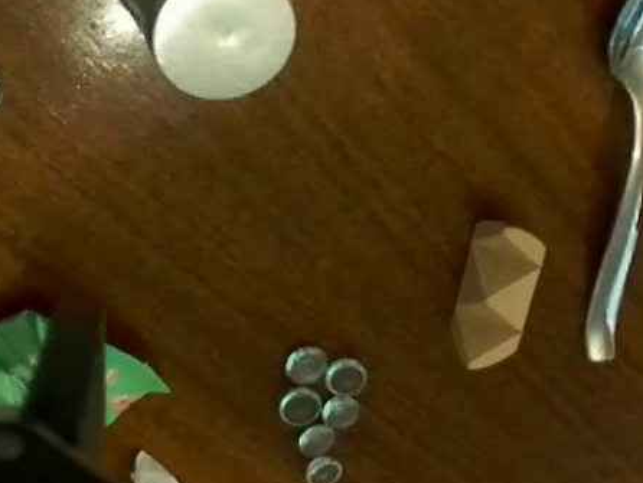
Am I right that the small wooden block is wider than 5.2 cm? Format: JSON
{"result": false}
